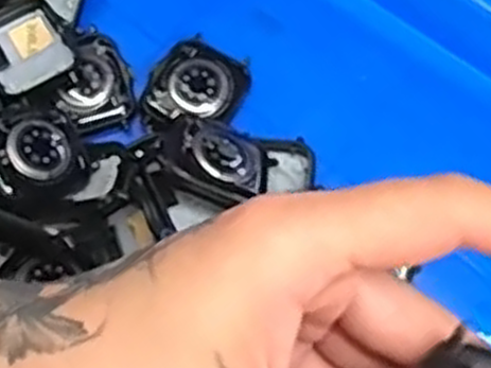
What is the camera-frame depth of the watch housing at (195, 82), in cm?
35.7
